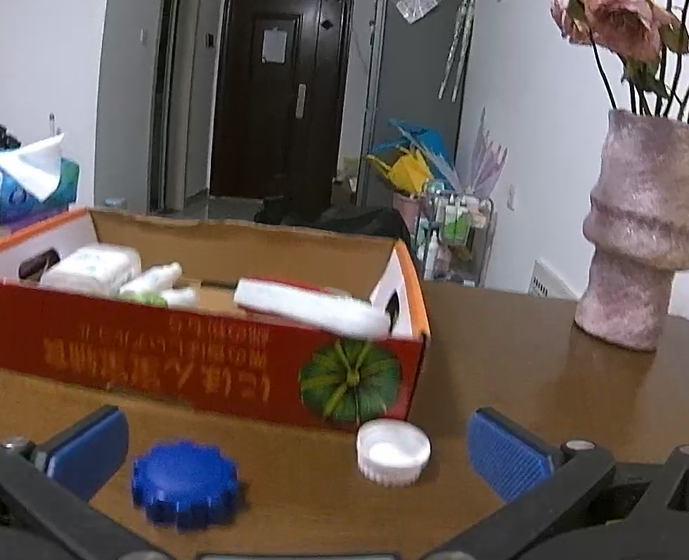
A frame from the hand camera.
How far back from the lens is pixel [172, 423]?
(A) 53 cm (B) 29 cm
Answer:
B
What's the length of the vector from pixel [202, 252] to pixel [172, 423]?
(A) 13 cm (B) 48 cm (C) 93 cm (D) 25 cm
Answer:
D
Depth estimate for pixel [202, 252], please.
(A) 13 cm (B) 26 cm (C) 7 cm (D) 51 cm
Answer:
D
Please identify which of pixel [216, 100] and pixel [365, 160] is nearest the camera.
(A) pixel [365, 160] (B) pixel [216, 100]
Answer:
A
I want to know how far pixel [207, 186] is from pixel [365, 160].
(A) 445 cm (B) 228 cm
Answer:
B
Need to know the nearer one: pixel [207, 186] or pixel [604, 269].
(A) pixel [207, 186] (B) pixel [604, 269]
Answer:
B
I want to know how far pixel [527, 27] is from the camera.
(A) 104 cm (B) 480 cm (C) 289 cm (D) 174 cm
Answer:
D
